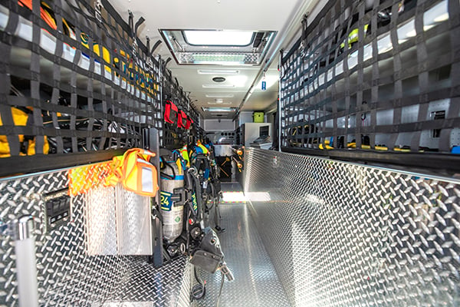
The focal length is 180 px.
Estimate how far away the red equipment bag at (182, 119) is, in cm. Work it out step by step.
Endpoints: (181, 109), (178, 127)
True size ~ 36.4 cm
Size in the image = sqrt((181 - 178)**2 + (127 - 109)**2) = 18 px
Depth = focal length * true size / size in the image = 180 * 36.4 / 18 = 364.0 cm
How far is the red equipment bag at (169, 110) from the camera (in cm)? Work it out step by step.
Endpoints: (172, 101), (169, 123)
True size ~ 32.5 cm
Size in the image = sqrt((172 - 169)**2 + (123 - 101)**2) = 22 px
Depth = focal length * true size / size in the image = 180 * 32.5 / 22 = 265.9 cm
